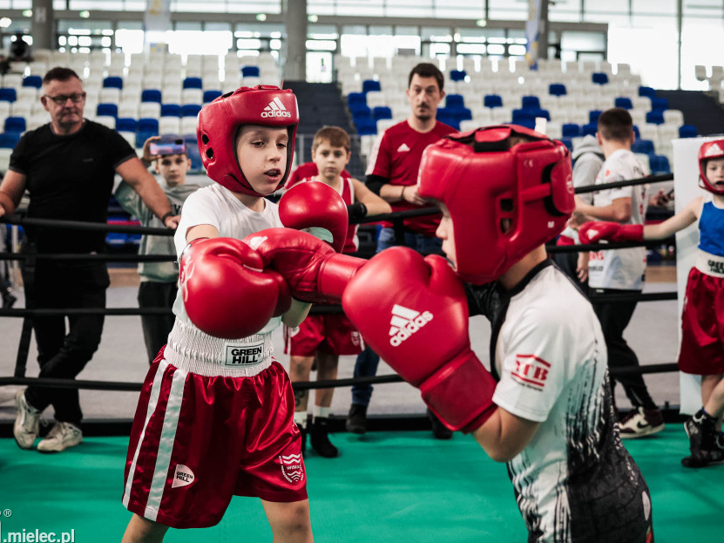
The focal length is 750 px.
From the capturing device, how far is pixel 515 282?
45.6 inches

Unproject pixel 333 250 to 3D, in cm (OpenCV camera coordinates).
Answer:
(-5, -3, 119)

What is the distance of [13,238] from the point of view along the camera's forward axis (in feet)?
26.2

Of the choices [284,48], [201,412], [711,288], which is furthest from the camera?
[284,48]

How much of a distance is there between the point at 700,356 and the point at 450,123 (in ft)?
31.6

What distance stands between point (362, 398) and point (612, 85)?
12820 mm

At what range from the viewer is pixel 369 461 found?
3.00m

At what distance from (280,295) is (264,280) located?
66mm

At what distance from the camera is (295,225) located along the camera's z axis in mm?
1376

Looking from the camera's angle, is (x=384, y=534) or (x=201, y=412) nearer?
(x=201, y=412)

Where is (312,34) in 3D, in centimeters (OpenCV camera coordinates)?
(-124, -592, 1866)

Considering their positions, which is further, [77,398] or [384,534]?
[77,398]

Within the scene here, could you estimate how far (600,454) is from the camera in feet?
3.88

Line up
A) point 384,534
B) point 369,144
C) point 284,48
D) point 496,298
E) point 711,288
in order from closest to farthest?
1. point 496,298
2. point 384,534
3. point 711,288
4. point 369,144
5. point 284,48

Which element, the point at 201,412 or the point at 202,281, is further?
the point at 201,412

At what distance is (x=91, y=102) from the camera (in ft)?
40.5

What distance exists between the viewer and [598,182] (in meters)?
3.84

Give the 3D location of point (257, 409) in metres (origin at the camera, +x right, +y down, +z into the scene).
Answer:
(-0.23, 0.30, 1.61)

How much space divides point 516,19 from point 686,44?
178 inches

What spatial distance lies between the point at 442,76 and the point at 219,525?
7.03ft

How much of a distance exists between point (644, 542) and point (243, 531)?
4.78 feet

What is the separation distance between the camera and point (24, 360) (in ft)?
9.92

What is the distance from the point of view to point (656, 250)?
32.7ft
